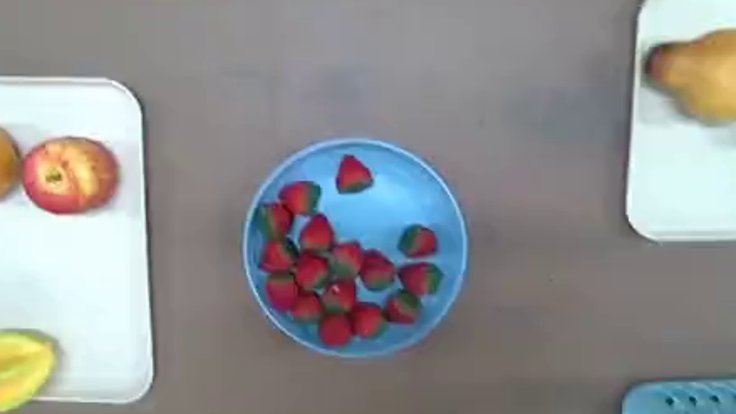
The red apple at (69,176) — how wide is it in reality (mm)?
77 millimetres
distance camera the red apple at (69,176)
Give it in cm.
54.1 centimetres
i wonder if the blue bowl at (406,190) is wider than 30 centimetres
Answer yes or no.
no
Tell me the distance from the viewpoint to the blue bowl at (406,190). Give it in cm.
58.5 centimetres
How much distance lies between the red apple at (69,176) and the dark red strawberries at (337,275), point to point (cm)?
24.3 centimetres
